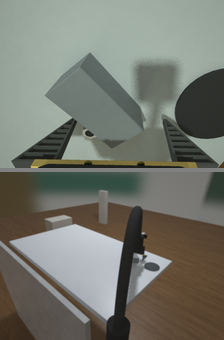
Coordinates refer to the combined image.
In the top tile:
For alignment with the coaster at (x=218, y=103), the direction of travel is right.
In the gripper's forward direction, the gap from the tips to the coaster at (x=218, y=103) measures 0.02 metres.
